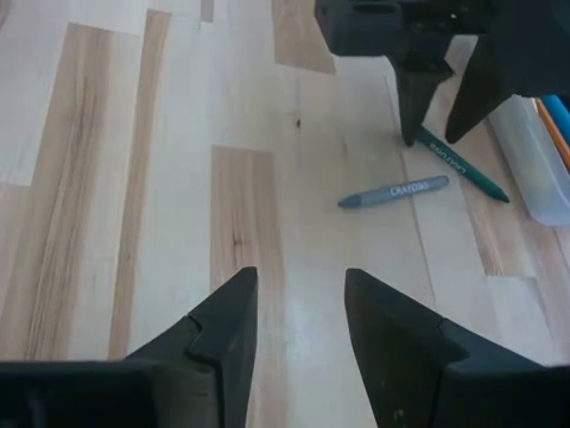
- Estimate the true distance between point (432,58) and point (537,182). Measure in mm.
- about 118 mm
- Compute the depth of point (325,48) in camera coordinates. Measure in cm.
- about 29.2 cm
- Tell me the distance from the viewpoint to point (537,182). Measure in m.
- about 0.276 m
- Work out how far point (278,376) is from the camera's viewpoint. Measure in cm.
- about 18.3 cm
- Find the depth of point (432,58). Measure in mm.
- about 239 mm
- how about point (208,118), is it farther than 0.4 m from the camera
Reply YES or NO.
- NO
